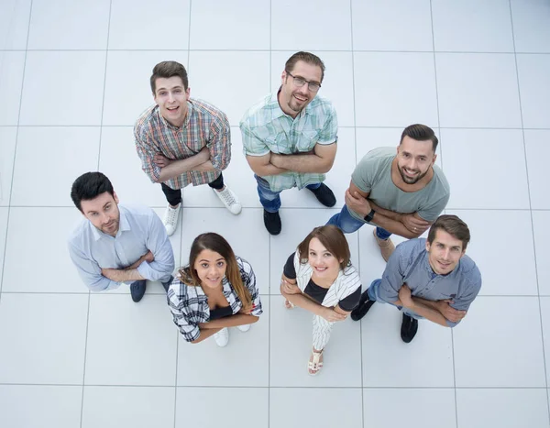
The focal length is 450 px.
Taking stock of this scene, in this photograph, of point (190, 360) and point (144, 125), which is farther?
point (190, 360)

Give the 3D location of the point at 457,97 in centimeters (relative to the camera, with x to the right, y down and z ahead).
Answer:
(156, -100, 388)

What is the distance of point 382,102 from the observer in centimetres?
387

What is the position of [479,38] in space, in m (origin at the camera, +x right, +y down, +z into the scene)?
(1.81, -1.55, 4.01)

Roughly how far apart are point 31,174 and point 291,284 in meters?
2.39

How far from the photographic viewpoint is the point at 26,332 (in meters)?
3.36

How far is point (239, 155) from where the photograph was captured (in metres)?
3.75

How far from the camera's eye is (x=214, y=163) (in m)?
2.81

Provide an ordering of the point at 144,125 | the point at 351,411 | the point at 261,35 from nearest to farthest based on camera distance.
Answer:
1. the point at 144,125
2. the point at 351,411
3. the point at 261,35

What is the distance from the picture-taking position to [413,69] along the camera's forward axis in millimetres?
3941

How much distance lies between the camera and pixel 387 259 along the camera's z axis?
11.5 ft

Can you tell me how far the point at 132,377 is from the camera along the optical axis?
328 cm

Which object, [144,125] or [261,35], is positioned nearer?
[144,125]

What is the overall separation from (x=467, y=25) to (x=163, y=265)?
3357 mm

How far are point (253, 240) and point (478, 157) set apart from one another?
1991mm

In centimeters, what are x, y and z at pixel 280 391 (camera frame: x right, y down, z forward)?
(4, 128, 327)

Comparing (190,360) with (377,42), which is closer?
(190,360)

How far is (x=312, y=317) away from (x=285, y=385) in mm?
521

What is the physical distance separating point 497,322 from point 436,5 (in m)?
2.76

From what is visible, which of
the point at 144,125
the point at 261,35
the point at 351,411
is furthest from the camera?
the point at 261,35

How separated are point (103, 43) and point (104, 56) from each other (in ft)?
0.41

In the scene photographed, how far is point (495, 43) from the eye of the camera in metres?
4.01

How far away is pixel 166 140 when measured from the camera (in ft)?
8.72
